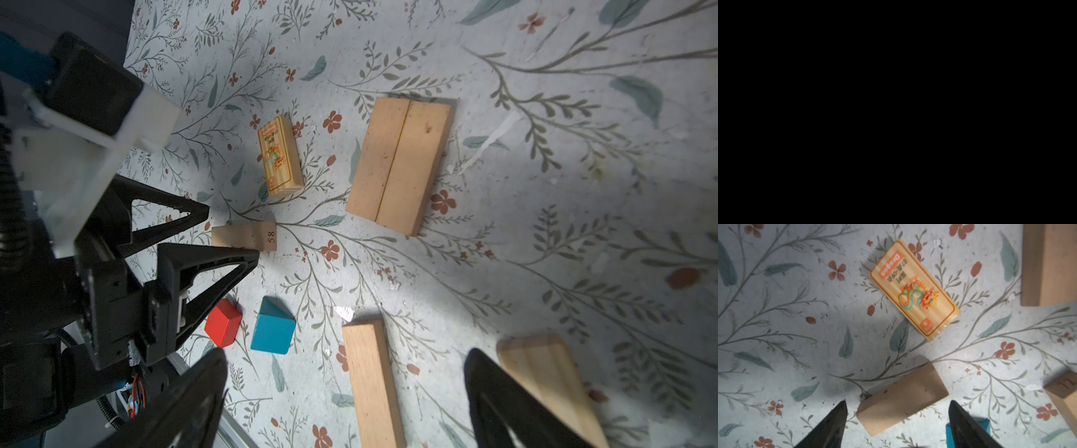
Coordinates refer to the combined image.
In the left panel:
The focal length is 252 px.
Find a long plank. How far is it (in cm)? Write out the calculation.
Position in the image: (374, 384)
Opposite edges: (351, 385), (393, 378)
Size in pixels = √((393 - 351)² + (385 - 378)²) = 43 px
True size ≈ 2.8 cm
Depth = focal length × true size / size in pixels = 252 × 2.8 / 43 = 16.4 cm
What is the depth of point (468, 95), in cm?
15.2
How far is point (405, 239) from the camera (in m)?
0.17
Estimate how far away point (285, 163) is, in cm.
20.5
